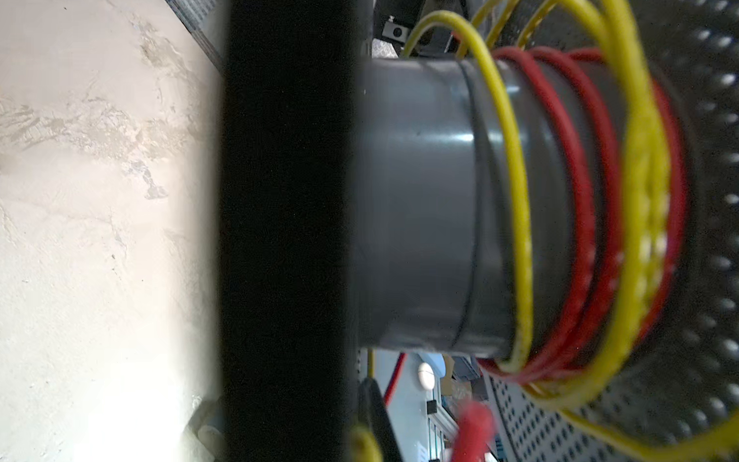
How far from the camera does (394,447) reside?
0.239ft

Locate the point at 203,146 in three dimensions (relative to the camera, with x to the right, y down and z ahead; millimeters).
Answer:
(-281, -135, 536)

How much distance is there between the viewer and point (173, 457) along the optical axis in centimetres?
36.2

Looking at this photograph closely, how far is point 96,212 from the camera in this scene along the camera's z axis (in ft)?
1.199

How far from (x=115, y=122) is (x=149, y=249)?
17.0cm

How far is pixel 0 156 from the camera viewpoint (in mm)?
305

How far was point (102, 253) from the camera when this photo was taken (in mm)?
358

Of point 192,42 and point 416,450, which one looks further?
point 416,450

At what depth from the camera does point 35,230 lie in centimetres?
31.3

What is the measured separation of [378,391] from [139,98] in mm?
552

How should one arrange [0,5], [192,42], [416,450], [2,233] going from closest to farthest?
[2,233] → [0,5] → [192,42] → [416,450]

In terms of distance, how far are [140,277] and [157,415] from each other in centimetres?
14.1

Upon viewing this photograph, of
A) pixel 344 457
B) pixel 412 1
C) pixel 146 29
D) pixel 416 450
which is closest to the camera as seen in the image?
pixel 344 457

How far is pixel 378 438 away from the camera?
75 mm

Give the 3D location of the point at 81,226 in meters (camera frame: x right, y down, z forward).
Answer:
(-0.315, -0.005, 0.348)

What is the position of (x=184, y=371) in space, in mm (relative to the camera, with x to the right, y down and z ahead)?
(-219, 153, 397)

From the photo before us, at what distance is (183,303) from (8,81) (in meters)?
0.297

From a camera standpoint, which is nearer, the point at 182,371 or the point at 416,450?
the point at 182,371

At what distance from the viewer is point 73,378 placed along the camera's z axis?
308 millimetres

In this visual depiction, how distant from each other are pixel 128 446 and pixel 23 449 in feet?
0.265

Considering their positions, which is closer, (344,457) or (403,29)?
(344,457)

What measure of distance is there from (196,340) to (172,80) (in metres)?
0.396

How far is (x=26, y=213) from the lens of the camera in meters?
0.311
